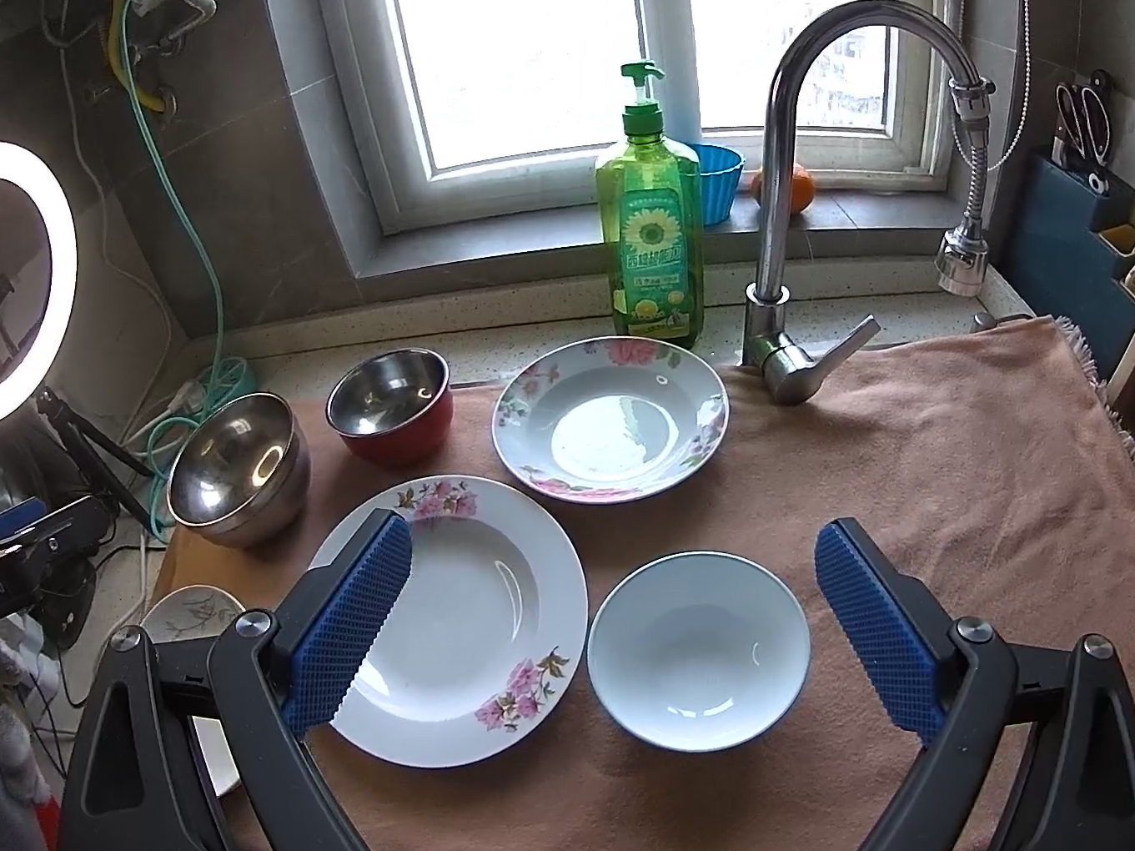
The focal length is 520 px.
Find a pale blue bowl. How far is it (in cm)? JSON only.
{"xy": [700, 652], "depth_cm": 24.8}
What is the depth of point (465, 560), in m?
0.314
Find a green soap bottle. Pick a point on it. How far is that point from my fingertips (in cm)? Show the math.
Where the fingertips would meet: pixel (612, 515), depth: about 12.9 cm
Green soap bottle: pixel (650, 214), depth: about 40.5 cm
Forward = object depth - fingertip depth = 40.5 - 12.9 = 27.6 cm
Right of the fingertips: about 3.3 cm
Down from the fingertips: about -16.6 cm
Total distance = sqrt(forward^2 + right^2 + down^2) = sqrt(27.6^2 + 3.3^2 + (-16.6)^2) = 32.4 cm
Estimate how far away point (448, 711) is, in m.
0.232
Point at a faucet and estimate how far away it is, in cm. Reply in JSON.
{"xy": [773, 247], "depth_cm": 36.2}
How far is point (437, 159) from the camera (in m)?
0.591
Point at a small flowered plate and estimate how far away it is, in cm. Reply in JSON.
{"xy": [612, 419], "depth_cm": 40.5}
